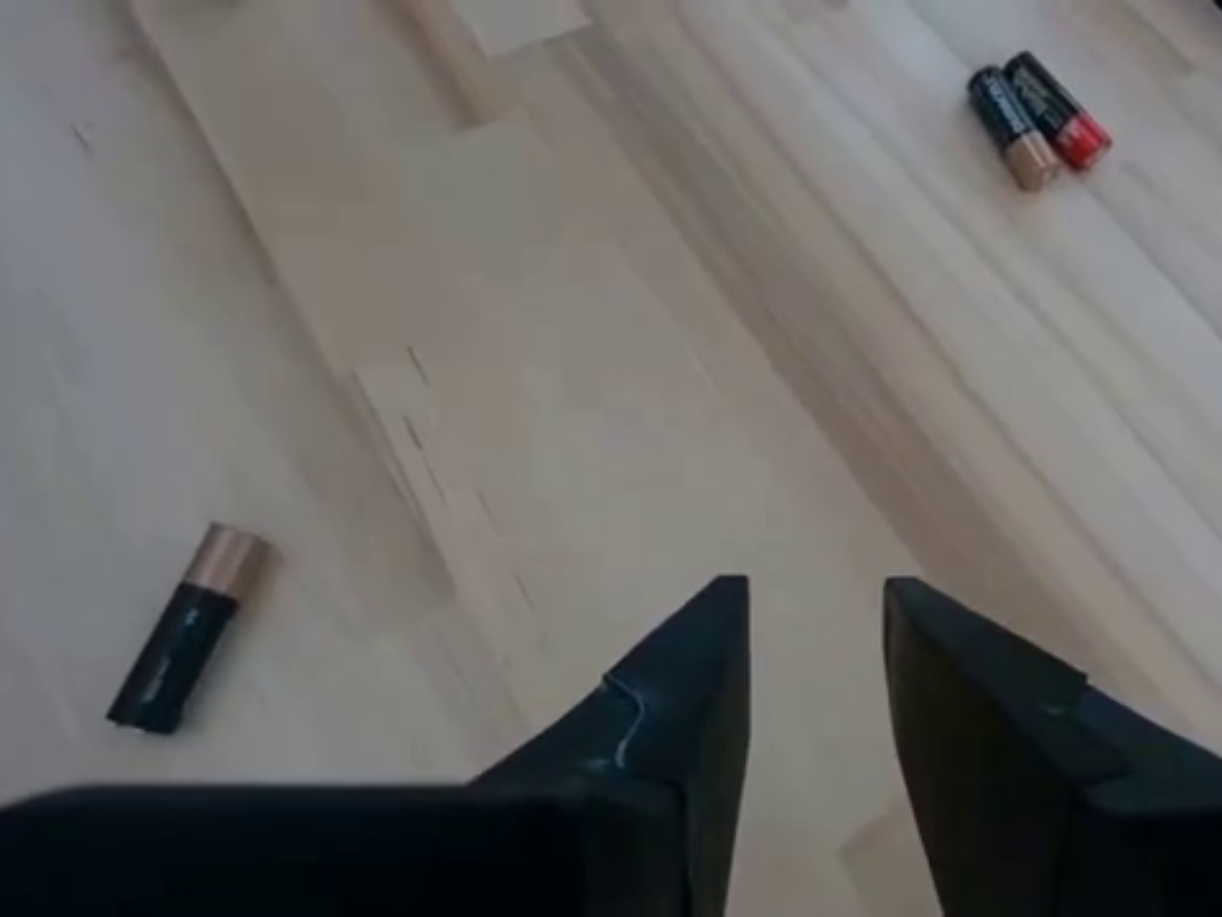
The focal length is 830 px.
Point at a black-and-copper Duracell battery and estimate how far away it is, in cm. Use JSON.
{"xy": [230, 556], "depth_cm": 19.7}
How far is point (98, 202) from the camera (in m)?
0.241
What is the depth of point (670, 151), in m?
0.279
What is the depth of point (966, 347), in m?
0.266
